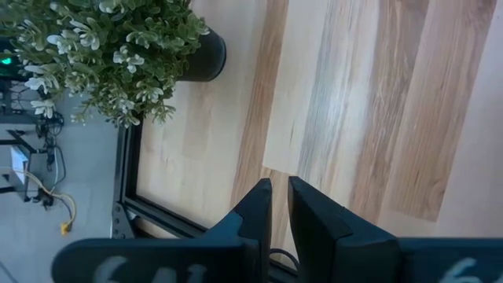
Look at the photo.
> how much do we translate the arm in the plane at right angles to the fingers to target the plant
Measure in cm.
11.1 cm to the left, 5.8 cm up
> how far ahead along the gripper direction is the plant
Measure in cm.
8.6 cm
